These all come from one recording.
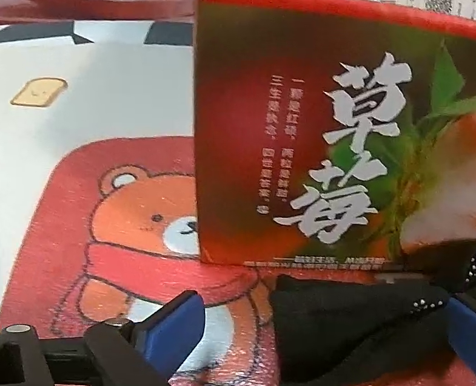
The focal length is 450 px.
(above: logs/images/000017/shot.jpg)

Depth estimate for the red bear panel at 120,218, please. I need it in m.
~0.239 meters
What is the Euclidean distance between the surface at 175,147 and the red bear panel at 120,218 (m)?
~0.069 meters
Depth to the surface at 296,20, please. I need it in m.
~0.135 meters
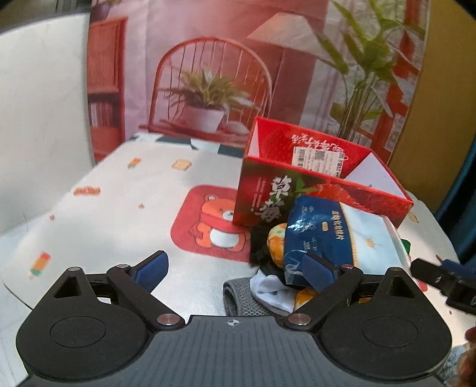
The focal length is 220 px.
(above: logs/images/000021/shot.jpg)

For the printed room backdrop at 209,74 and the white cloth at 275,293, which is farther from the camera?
the printed room backdrop
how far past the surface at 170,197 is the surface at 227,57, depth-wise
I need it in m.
~0.192 meters
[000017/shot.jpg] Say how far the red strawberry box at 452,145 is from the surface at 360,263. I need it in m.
~0.075 meters
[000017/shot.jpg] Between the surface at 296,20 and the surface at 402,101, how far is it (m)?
~0.048 meters
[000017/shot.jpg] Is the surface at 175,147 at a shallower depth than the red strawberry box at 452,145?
no
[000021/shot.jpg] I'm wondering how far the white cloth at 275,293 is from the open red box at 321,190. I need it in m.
~0.167 meters
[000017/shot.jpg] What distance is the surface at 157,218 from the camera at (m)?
~0.239 meters
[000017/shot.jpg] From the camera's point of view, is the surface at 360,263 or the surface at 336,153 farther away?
the surface at 360,263
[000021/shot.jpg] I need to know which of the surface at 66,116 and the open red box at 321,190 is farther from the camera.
the surface at 66,116
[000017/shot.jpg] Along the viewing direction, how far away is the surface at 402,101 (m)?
~0.150 meters
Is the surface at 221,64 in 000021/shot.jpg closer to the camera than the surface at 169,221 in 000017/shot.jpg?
no
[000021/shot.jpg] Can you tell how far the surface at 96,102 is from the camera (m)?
~0.731 meters
